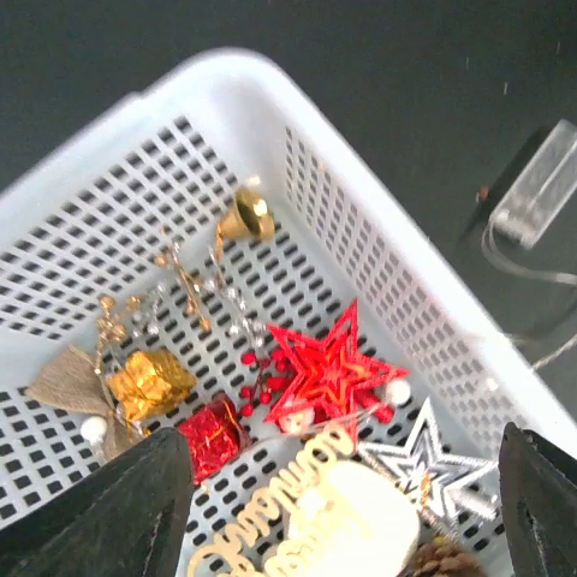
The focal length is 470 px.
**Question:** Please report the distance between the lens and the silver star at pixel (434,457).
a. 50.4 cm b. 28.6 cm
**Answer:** b

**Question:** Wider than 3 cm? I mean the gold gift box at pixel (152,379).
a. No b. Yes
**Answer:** b

